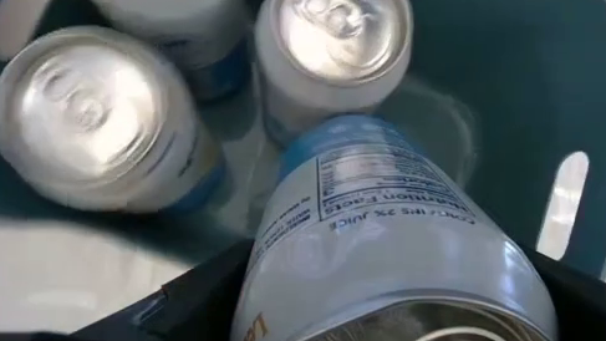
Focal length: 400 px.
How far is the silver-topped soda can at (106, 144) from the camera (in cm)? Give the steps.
Physical size ~ 6.4 cm
Edges: (103, 209), (112, 31)
Size in the image = sqrt((112 - 103)**2 + (209 - 31)**2) = 178 px
Distance = focal length * physical size / size in the image = 400 * 6.4 / 178 = 14.4 cm
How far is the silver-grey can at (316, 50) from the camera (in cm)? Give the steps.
Physical size ~ 6.2 cm
Edges: (257, 58), (411, 39)
Size in the image = sqrt((411 - 257)**2 + (58 - 39)**2) = 155 px
Distance = focal length * physical size / size in the image = 400 * 6.2 / 155 = 16.0 cm
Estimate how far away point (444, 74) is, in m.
0.275
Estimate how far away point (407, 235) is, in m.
0.071
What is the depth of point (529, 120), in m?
0.248
